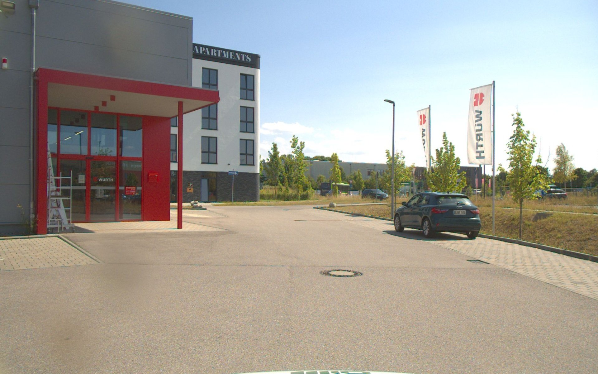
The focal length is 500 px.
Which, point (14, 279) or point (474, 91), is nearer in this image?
point (14, 279)

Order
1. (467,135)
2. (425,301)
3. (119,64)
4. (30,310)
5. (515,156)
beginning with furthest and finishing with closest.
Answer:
(467,135) > (515,156) > (119,64) > (425,301) > (30,310)

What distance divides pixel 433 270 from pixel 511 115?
15.4m

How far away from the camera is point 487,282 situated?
823 cm

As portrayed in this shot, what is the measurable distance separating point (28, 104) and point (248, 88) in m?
38.5

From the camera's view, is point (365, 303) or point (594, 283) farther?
point (594, 283)

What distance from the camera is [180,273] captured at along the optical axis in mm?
8699

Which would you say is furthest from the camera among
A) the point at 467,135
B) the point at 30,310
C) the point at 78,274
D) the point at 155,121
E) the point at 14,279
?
the point at 467,135

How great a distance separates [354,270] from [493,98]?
1909 cm

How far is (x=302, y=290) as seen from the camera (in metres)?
7.47

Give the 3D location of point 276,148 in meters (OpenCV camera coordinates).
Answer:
(-3.37, -4.17, 61.78)

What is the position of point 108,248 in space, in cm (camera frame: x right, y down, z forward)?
(-441, 140, 1136)

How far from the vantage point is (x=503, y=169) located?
888 inches

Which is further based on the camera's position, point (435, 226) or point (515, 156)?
point (515, 156)

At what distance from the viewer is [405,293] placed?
733 cm

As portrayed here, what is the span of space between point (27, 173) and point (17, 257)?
4706mm

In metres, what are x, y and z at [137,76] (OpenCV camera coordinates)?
(-5.23, -3.22, 15.79)

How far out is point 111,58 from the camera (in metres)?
15.4

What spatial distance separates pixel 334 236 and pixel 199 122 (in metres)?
35.8

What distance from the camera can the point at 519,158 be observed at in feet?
72.8

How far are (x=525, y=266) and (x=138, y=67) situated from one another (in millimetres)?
12328

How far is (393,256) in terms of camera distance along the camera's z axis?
435 inches

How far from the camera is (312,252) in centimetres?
1134
